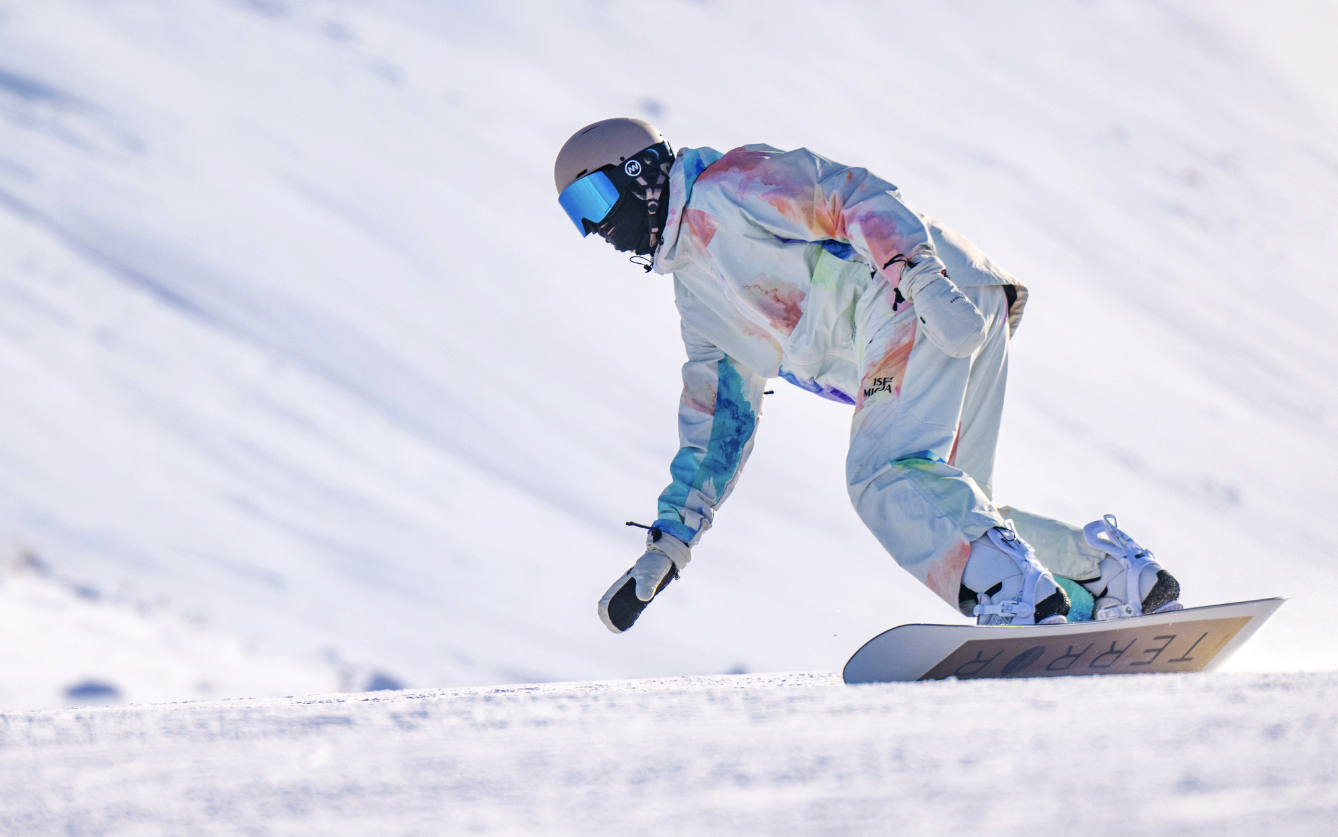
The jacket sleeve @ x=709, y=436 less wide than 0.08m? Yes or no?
No
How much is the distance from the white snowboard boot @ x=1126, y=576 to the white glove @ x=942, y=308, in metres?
0.6
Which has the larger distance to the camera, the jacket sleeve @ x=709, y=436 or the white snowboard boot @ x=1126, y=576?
jacket sleeve
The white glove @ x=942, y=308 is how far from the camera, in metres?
2.3
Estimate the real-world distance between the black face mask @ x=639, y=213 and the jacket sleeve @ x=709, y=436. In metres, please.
0.5
